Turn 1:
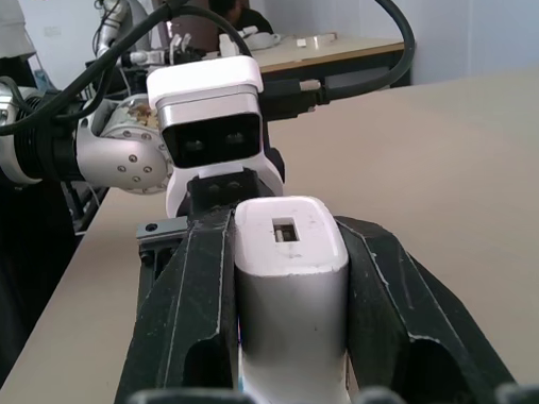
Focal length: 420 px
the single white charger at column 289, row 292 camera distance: 3.0 inches
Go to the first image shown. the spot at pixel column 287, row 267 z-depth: 3.0 inches
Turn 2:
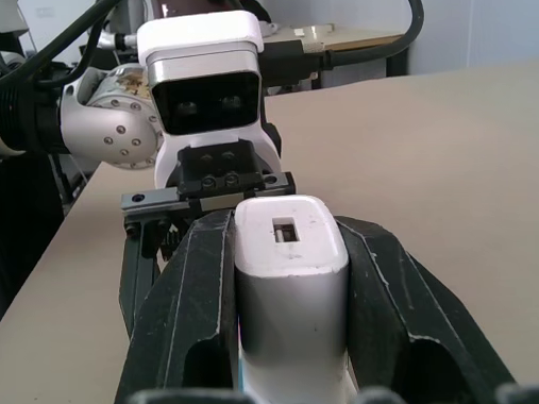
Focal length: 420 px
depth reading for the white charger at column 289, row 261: 3.0 inches
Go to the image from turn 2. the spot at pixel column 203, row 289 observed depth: 2.5 inches
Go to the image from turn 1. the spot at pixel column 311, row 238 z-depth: 3.3 inches
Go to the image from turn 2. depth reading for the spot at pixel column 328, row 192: 12.8 inches
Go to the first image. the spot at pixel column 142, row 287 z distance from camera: 7.1 inches
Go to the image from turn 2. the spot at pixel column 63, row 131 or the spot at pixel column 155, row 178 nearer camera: the spot at pixel column 155, row 178
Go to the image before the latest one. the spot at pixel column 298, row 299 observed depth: 3.0 inches
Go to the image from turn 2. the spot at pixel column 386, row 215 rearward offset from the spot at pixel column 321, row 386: 7.9 inches
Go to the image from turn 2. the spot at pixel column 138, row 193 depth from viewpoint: 6.9 inches
